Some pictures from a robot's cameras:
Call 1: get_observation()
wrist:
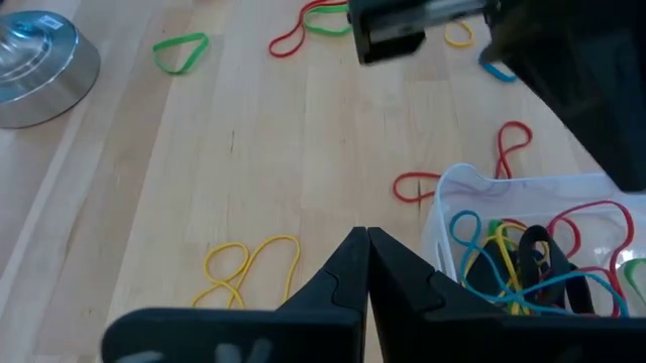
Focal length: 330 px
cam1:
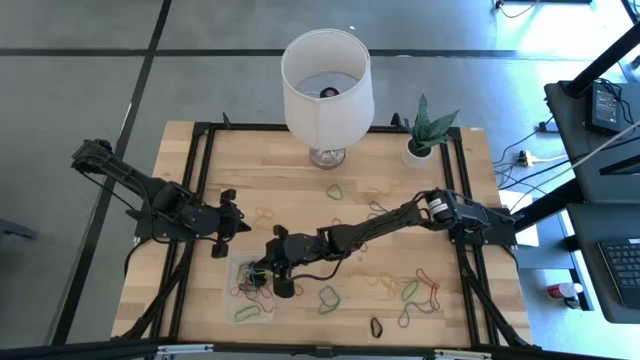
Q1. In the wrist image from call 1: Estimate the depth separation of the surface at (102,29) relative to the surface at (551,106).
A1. I'd say 23.6 centimetres.

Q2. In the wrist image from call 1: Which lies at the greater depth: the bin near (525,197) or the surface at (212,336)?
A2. Farther: the bin near (525,197)

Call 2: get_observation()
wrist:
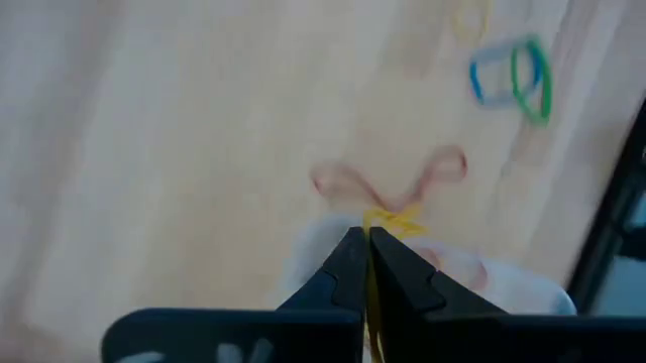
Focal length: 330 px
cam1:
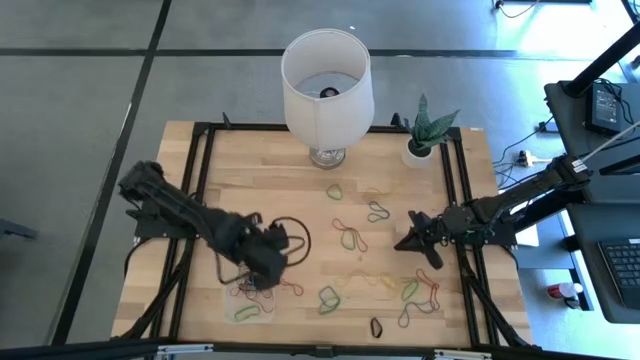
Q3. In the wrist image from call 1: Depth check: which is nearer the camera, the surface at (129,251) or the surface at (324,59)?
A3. That would be the surface at (129,251).

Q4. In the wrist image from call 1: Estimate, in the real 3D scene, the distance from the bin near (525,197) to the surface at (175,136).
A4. Around 31.1 centimetres, point to point.

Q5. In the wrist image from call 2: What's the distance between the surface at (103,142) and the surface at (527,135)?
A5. roughly 38.9 centimetres

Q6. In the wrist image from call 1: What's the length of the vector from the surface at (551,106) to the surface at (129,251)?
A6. Estimated: 29.2 centimetres.

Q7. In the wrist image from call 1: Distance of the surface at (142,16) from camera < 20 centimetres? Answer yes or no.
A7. no

